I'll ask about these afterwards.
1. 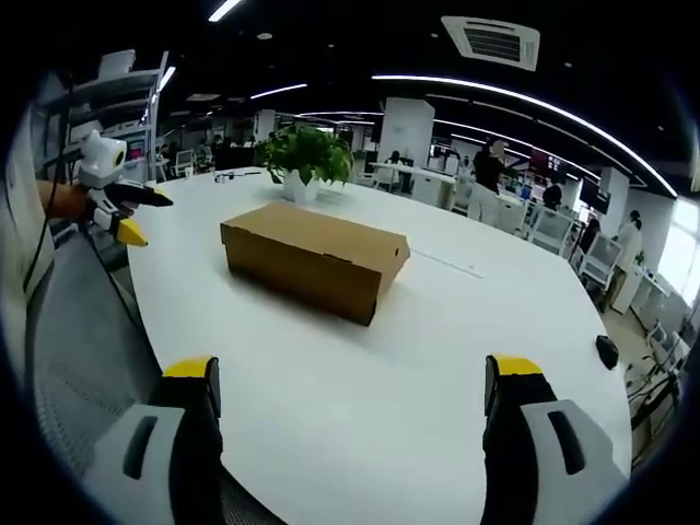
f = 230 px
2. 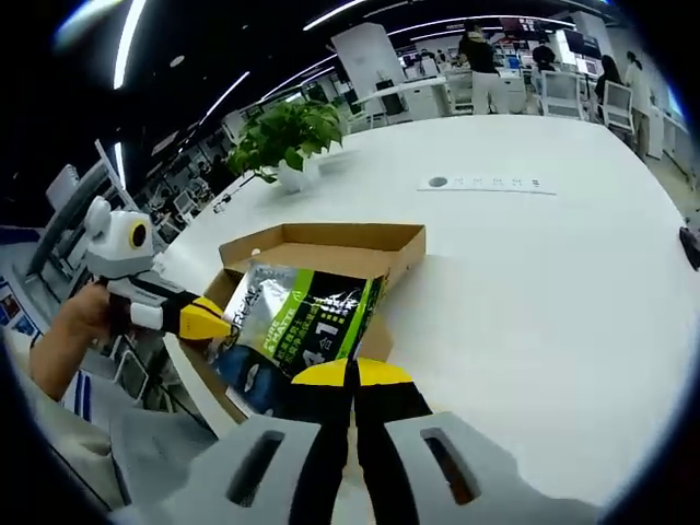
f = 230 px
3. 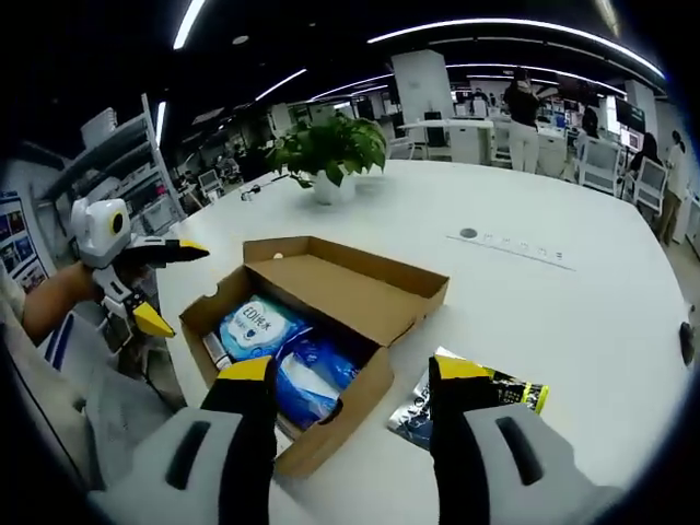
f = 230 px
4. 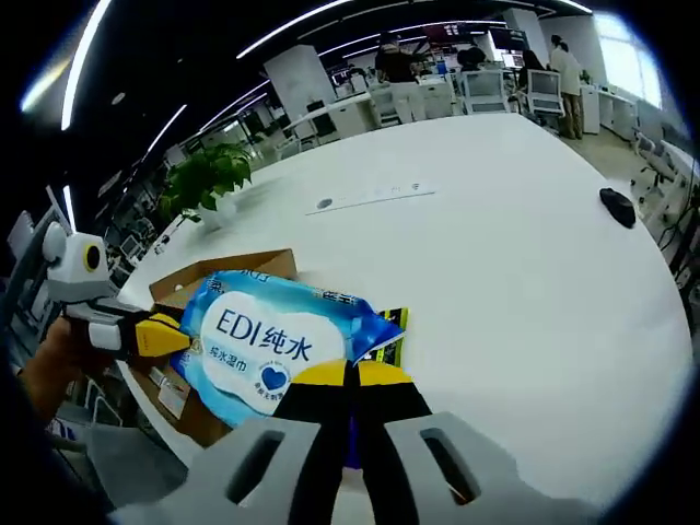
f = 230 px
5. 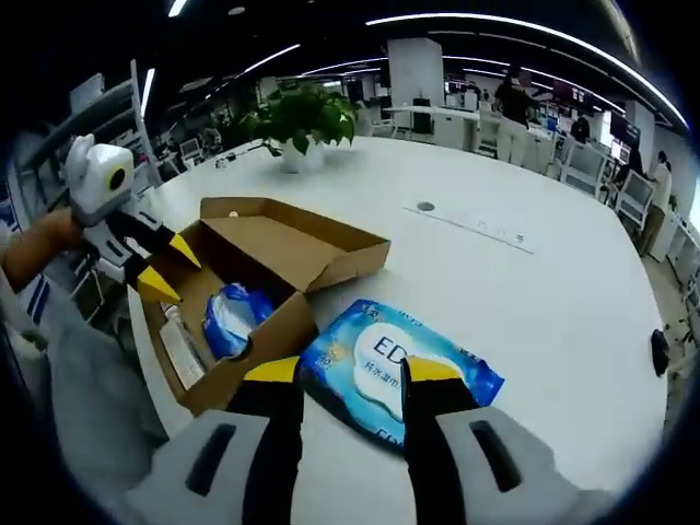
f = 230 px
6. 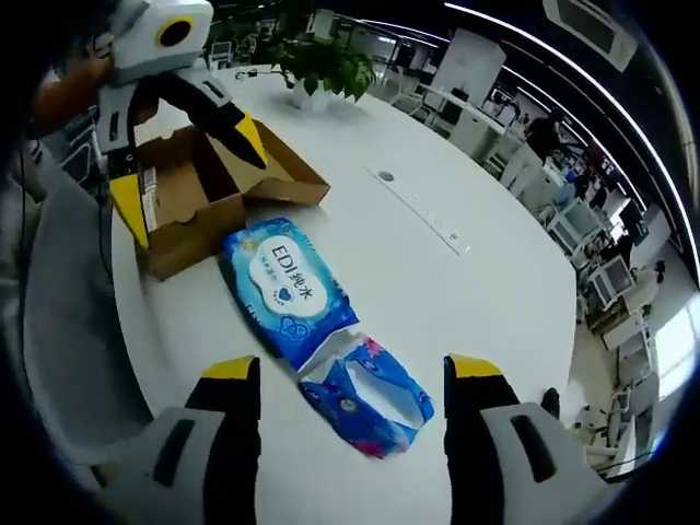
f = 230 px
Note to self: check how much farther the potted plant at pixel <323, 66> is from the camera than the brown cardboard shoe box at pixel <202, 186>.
By about 15.5 cm.
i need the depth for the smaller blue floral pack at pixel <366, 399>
About 18.7 cm.
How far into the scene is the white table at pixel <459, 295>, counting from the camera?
Around 37.1 cm.
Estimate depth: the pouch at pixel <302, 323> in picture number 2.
Roughly 15.6 cm.
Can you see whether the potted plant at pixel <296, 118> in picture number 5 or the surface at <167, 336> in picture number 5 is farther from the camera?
The potted plant at pixel <296, 118> in picture number 5 is the farther one.
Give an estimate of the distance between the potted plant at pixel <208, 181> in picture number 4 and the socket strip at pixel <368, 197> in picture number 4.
Roughly 51.4 cm.
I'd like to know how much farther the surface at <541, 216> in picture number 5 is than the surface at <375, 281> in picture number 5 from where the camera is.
Depth difference is 9.5 cm.
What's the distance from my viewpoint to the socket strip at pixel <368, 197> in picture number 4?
Roughly 48.0 cm.
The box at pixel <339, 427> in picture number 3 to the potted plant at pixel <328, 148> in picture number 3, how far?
Roughly 62.9 cm in a straight line.
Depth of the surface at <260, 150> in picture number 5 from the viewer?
118.4 cm or so.
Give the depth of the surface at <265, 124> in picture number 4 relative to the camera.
496.4 cm, roughly.
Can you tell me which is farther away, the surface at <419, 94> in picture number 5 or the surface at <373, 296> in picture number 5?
The surface at <419, 94> in picture number 5 is more distant.
